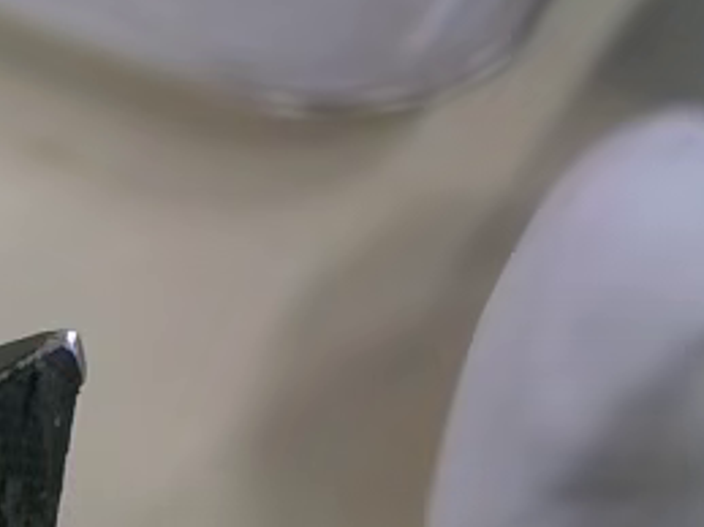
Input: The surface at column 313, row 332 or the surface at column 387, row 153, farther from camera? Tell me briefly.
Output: The surface at column 387, row 153, I'd say.
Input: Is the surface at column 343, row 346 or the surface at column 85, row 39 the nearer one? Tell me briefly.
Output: Looks like the surface at column 343, row 346.
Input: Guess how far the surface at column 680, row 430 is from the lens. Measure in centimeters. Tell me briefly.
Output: Roughly 11.4 centimeters from the viewpoint.
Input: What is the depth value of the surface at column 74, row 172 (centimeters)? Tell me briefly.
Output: 21.0 centimeters or so.
